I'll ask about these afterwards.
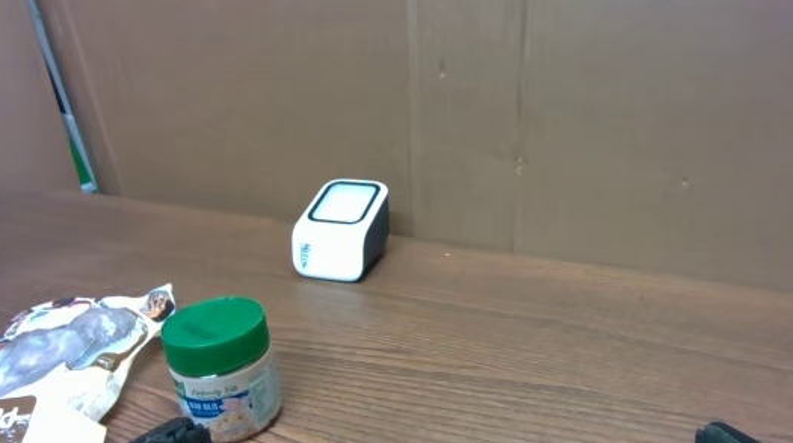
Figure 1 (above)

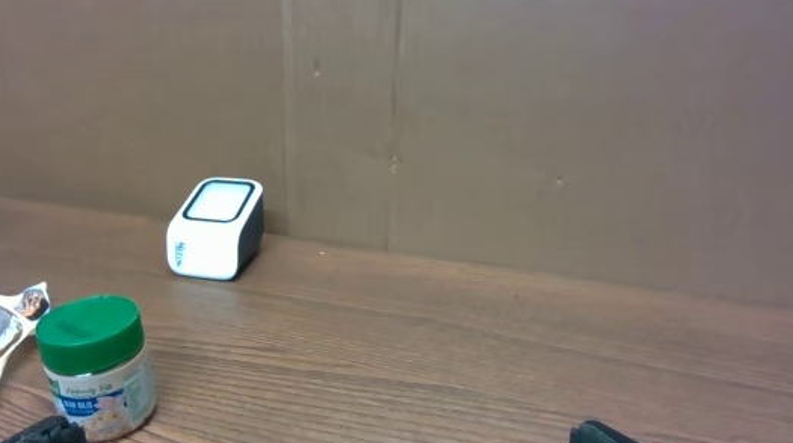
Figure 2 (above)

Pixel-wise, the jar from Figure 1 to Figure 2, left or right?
Left.

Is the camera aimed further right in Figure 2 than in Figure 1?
Yes.

